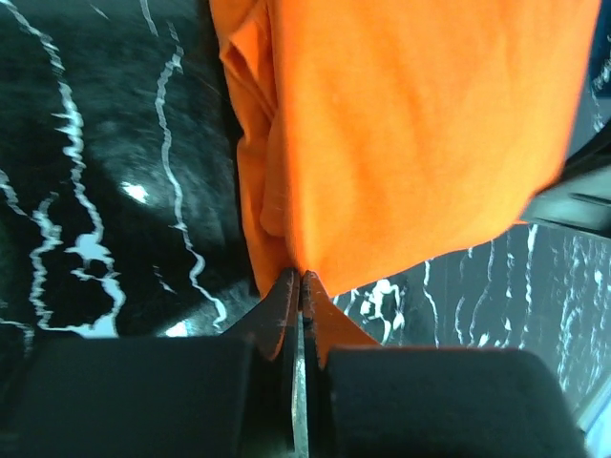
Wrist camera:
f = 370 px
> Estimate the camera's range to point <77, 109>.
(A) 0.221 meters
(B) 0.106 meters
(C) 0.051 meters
B
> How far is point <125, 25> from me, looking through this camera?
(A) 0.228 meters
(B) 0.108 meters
B
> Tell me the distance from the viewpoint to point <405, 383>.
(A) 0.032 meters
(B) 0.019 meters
A
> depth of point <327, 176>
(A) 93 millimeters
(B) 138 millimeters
B
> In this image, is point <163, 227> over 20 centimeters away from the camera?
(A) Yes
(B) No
B
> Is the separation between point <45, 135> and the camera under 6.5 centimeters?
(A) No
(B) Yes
A
